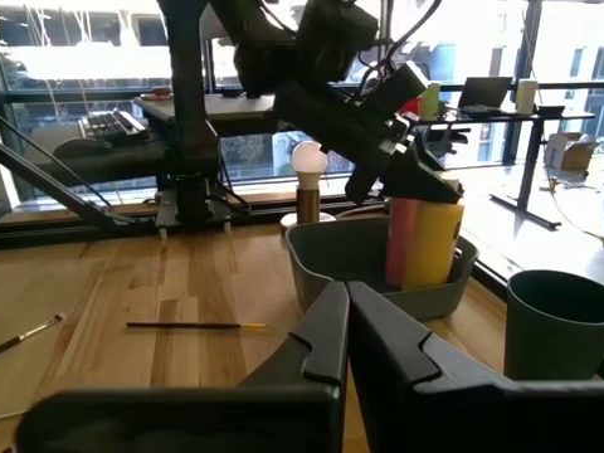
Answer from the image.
what's the side-to-side gap from the fingers to the yellow bottle
[meters] 0.116 metres to the right
What is the forward (approach-axis) distance from the jaw tips to the yellow bottle in meters? about 0.301 metres
